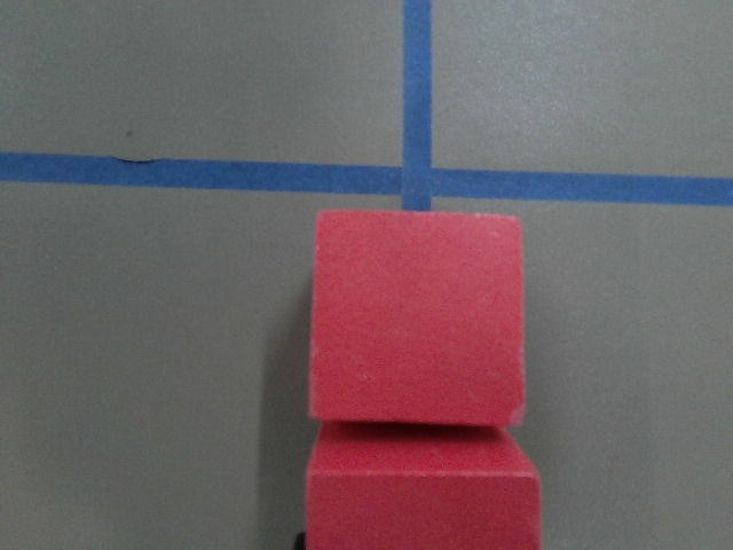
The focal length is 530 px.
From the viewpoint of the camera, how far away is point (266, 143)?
182 millimetres

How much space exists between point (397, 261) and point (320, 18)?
11.0 centimetres

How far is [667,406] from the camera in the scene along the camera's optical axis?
0.171 metres

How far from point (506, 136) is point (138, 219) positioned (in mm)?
129

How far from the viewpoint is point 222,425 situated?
16.9 centimetres

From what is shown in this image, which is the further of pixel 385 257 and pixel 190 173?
pixel 190 173

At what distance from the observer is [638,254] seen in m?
0.178

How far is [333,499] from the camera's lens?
4.30 inches

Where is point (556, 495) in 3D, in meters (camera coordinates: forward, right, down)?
(0.167, 0.060, 0.071)

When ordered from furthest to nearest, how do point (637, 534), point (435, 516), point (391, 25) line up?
point (391, 25)
point (637, 534)
point (435, 516)

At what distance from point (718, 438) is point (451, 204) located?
115mm

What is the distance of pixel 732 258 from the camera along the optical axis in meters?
0.178

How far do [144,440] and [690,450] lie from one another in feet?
0.574

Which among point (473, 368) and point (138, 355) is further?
point (138, 355)

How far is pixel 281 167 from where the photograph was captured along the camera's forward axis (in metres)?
0.181

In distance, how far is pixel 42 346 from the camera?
17.2 cm

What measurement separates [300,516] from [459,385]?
0.079 metres

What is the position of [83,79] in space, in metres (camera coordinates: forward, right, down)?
(0.184, -0.099, -0.068)

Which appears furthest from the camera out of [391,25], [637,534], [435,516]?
[391,25]

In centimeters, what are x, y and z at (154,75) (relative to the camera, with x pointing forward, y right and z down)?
(18.5, -7.4, -6.9)

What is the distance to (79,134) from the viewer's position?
182mm

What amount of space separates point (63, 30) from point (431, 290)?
16.5 centimetres

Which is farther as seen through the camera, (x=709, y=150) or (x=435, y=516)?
(x=709, y=150)
